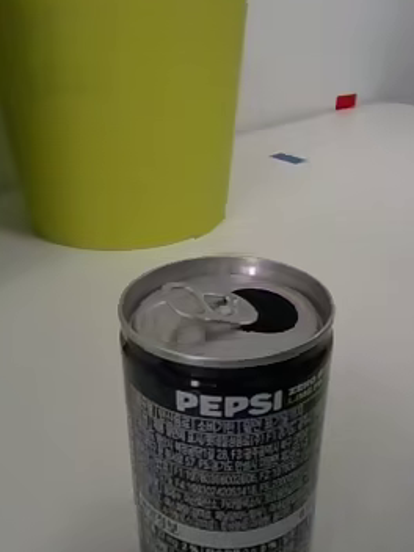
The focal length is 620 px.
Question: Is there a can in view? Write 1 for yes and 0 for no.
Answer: 1

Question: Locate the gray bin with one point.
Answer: No gray bin in view, so I can't say.

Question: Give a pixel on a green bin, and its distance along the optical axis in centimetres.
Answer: column 108, row 46, 37.0 centimetres

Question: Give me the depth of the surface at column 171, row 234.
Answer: 44.2 centimetres

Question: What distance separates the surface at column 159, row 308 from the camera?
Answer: 15.1 centimetres

